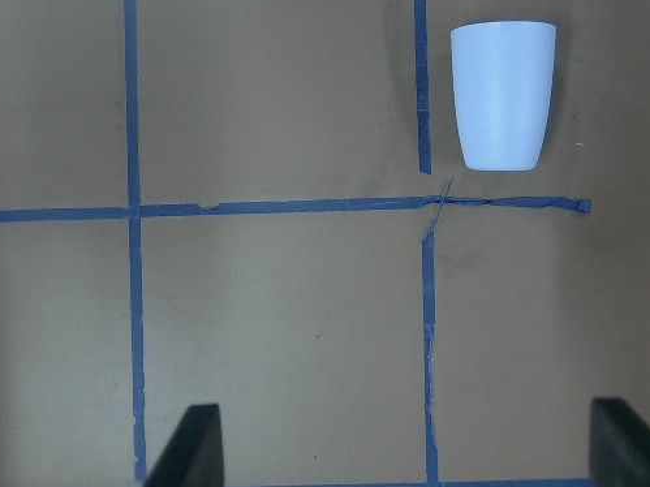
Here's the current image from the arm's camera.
width of the plastic cup - 7.0 cm.
est. length of the plastic cup - 10.7 cm.
